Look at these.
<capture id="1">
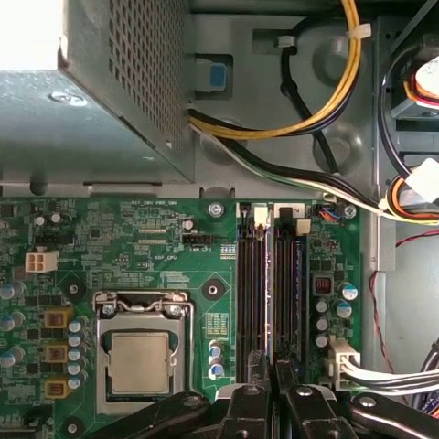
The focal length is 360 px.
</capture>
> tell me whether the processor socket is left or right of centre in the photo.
left
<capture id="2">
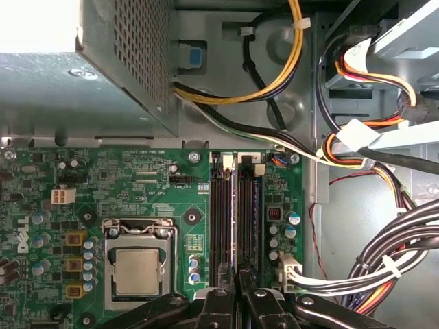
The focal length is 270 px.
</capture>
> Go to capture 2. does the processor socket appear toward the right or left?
left
